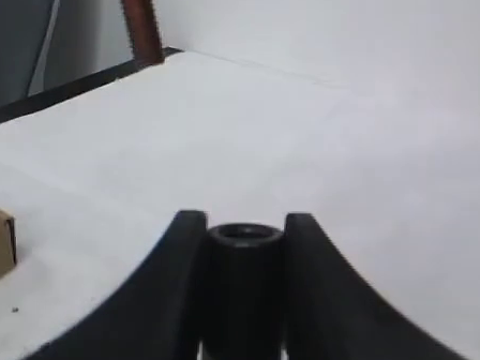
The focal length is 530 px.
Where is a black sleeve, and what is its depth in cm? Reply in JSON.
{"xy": [243, 296], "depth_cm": 10.0}
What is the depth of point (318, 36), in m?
0.71
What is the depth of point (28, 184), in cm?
49.0
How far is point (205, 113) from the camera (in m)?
0.64
